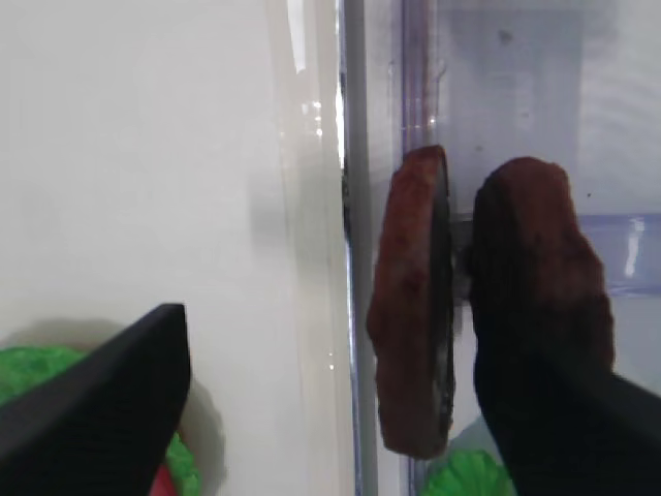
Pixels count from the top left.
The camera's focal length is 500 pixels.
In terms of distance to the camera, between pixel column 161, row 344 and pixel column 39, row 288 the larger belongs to pixel column 39, row 288.
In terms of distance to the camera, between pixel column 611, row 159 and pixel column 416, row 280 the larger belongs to pixel column 611, row 159.
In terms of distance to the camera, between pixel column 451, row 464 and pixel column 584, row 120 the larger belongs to pixel column 451, row 464.
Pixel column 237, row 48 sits 191 millimetres from the camera.
